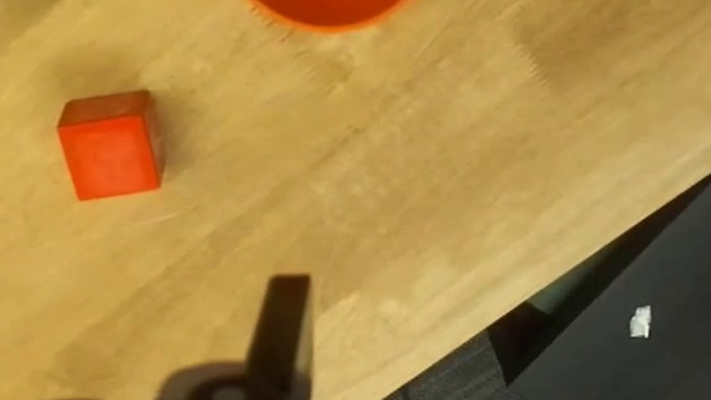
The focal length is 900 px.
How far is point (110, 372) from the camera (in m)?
0.478
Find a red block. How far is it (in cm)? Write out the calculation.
Pixel: (109, 132)
Edges: (103, 97), (118, 195)
Apparent size = sqrt((118 - 103)^2 + (195 - 97)^2) = 99 px
True size ≈ 4.3 cm
Distance from the camera = focal length * true size / apparent size = 900 * 4.3 / 99 = 39.1 cm
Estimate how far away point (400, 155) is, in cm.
43.9
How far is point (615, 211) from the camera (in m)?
0.472
